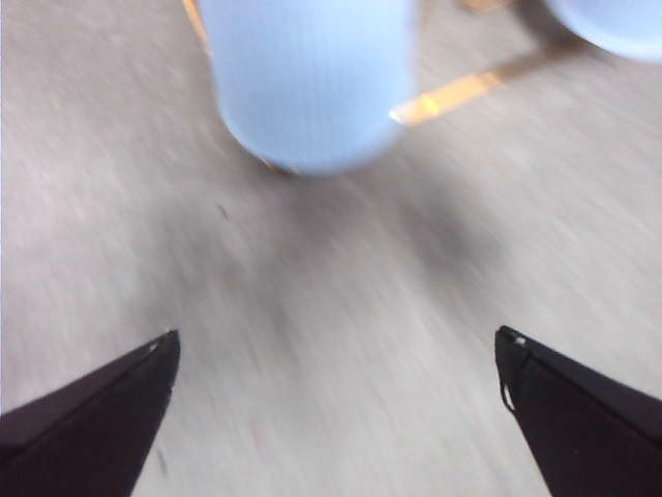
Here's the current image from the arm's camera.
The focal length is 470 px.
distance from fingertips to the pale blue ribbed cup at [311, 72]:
9.1 cm.
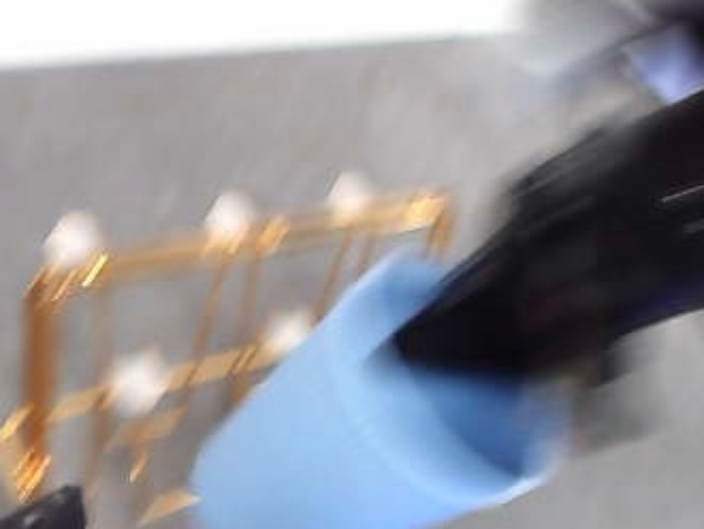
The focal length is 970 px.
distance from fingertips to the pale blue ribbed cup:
16.5 cm.
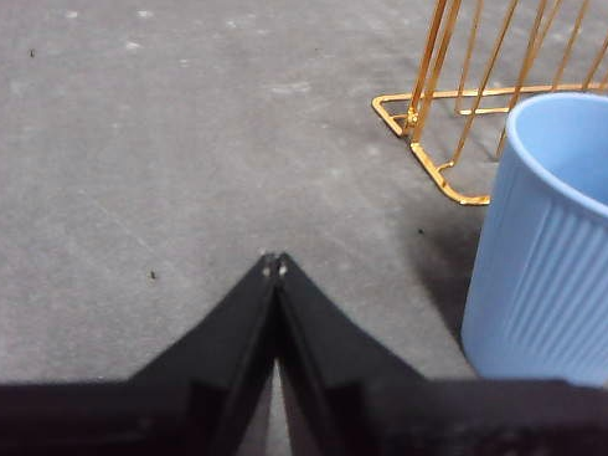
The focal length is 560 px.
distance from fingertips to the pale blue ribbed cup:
11.6 cm.
